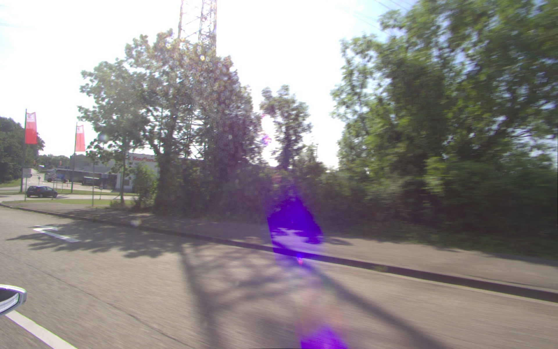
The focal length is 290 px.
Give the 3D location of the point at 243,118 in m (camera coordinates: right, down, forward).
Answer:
(-1.64, -2.71, 13.10)

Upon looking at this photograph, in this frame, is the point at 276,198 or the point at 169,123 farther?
the point at 169,123

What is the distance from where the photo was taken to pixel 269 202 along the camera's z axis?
33.2 feet

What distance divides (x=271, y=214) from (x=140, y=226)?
170 inches

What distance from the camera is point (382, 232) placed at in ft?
23.9

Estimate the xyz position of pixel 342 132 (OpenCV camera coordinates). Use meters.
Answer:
(4.10, -2.93, 18.53)

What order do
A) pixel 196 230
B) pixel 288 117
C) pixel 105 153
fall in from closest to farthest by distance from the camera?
pixel 196 230
pixel 288 117
pixel 105 153

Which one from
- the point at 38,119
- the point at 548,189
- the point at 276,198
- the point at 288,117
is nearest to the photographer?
the point at 548,189

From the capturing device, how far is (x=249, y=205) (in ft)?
34.4

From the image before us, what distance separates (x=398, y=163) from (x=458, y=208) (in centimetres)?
190

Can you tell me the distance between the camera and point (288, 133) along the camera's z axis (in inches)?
457

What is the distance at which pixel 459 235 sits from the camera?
6473 millimetres

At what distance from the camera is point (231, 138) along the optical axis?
11579 millimetres

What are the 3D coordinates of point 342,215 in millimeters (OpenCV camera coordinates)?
(1819, 987, 8189)

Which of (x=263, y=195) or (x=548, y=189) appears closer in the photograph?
(x=548, y=189)

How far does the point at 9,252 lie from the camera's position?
20.7ft

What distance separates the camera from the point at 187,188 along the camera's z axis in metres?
13.1

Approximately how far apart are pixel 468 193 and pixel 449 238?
3.80 ft

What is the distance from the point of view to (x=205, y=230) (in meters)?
8.52

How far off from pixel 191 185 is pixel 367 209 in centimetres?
804

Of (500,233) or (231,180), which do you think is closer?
(500,233)

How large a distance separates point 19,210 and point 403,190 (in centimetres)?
1993

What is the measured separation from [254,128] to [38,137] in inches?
1777
